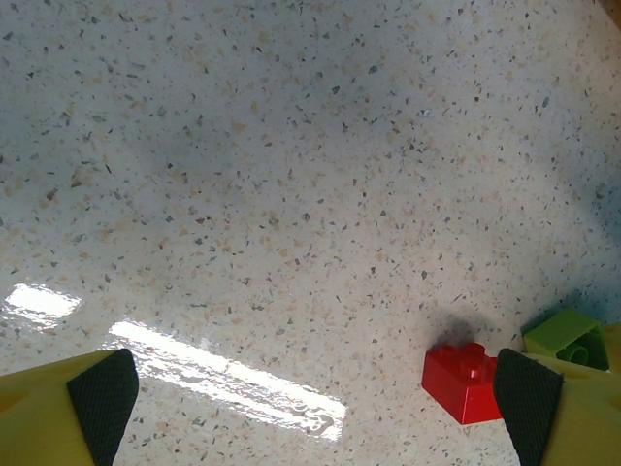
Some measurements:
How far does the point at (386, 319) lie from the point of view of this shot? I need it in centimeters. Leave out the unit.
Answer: 18.1
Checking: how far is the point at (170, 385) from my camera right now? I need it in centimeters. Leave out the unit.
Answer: 15.6
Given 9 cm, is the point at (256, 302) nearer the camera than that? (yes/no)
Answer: no
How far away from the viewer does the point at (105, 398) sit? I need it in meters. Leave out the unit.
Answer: 0.080
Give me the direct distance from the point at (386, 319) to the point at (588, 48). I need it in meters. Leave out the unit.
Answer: 0.169
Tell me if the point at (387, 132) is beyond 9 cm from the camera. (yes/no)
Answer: yes
